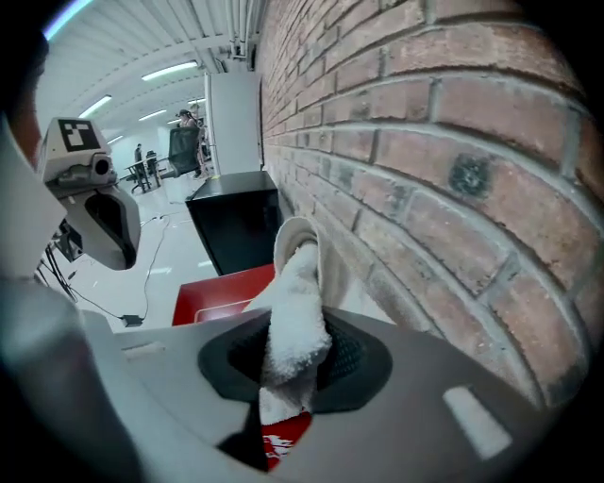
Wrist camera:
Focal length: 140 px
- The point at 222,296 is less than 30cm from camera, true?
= Yes
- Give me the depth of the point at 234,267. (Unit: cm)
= 73.6
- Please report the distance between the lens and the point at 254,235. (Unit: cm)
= 65.3
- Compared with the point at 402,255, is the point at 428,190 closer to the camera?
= Yes
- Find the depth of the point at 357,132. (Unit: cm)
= 18.4
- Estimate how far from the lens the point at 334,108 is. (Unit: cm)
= 21.3
